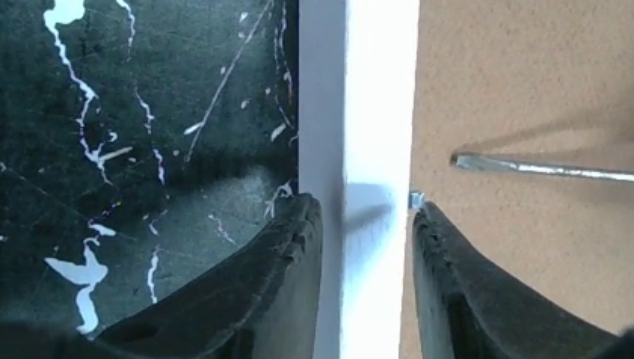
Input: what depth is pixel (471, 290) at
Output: ~90 mm.
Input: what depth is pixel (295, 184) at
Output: ~172 mm.
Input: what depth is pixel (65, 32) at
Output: ~136 mm.
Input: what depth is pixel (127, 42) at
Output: ~141 mm.
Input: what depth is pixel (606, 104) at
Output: ~188 mm.
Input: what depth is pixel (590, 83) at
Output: ~181 mm.
